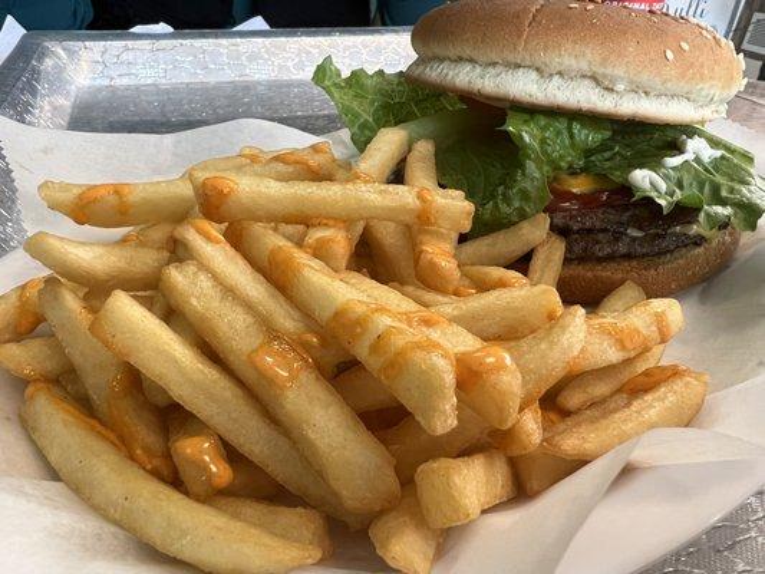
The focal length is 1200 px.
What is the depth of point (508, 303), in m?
0.298
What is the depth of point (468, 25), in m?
0.405
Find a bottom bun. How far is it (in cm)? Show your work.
Location: (648, 270)
Endpoints: (559, 289), (735, 250)
Span in pixels = √((735 − 559)² + (289 − 250)²) = 180 px
Actual span ≈ 6.0 cm
Distance from the camera = focal length × actual span ÷ span in pixels = 1200 × 6.0 ÷ 180 = 40.0 cm
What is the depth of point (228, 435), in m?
0.289
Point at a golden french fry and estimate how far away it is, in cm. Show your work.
Location: (323, 203)
Endpoints: (197, 194), (472, 211)
Span in pixels = √((472 − 197)² + (211 − 194)²) = 276 px
Actual span ≈ 7.2 cm
Distance from the camera = focal length × actual span ÷ span in pixels = 1200 × 7.2 ÷ 276 = 31.3 cm
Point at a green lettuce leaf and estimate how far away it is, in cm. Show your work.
Location: (378, 99)
Endpoints: (313, 82), (462, 106)
Span in pixels = √((462 − 313)² + (106 − 82)²) = 151 px
Actual span ≈ 5.9 cm
Distance from the camera = focal length × actual span ÷ span in pixels = 1200 × 5.9 ÷ 151 = 46.9 cm
